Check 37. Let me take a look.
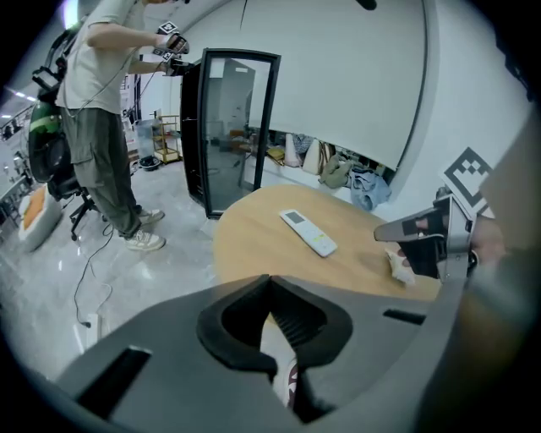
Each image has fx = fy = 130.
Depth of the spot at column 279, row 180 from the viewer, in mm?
I'd say 1056 millimetres.
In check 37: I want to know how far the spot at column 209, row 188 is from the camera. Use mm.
Somewhere near 748 millimetres.
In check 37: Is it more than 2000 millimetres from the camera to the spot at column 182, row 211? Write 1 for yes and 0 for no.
0
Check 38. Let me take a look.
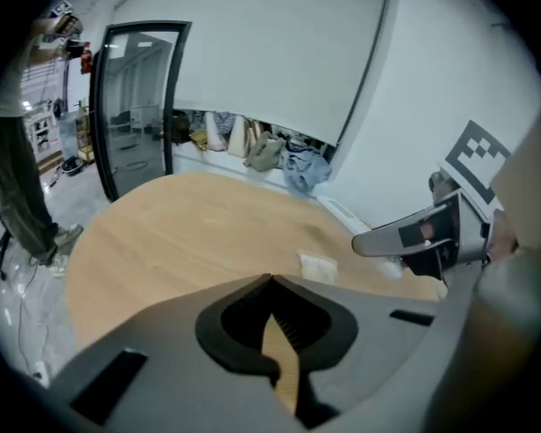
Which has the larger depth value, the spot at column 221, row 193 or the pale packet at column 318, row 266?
The spot at column 221, row 193 is deeper.
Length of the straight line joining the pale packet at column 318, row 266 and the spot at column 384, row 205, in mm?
Just about 917 millimetres.
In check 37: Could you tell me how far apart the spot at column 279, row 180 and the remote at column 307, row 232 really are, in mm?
~847 millimetres
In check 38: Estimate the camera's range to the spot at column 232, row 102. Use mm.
Around 734 millimetres.
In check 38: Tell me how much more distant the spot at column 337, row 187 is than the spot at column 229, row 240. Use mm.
Roughly 544 millimetres farther from the camera.
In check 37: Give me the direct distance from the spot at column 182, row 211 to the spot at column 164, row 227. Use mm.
About 192 millimetres.
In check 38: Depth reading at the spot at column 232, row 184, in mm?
Roughly 386 millimetres.
